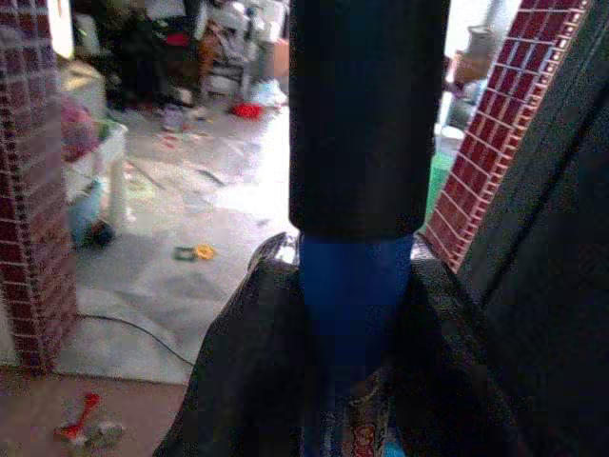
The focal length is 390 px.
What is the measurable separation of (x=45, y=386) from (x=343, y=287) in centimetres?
109.0

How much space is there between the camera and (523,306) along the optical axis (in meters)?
0.854

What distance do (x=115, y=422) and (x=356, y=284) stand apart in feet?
3.290

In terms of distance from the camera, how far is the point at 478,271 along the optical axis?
2.829ft

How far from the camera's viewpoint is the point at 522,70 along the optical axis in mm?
747

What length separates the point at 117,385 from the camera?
935 mm

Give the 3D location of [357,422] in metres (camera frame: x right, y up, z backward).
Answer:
(0.010, -0.039, -0.077)

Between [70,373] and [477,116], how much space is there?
1124 millimetres

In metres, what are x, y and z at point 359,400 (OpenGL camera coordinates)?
(0.010, -0.034, -0.075)

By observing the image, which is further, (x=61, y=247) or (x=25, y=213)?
(x=61, y=247)

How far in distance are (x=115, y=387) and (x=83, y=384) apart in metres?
0.074

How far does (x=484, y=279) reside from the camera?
873 mm

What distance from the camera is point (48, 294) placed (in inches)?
33.57

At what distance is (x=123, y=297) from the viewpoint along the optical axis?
1.175 metres

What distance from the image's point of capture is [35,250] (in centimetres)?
77.2

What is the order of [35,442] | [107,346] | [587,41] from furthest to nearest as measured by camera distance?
[107,346] → [35,442] → [587,41]

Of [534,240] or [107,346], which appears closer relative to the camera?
[534,240]

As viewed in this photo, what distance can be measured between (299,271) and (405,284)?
19 mm

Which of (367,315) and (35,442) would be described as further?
(35,442)

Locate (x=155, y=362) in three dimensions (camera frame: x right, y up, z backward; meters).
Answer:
(-0.387, -0.356, -1.007)

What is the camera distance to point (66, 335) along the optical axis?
3.225ft

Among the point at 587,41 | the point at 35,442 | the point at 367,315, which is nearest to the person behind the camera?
the point at 367,315

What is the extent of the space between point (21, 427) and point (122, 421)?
0.192 m
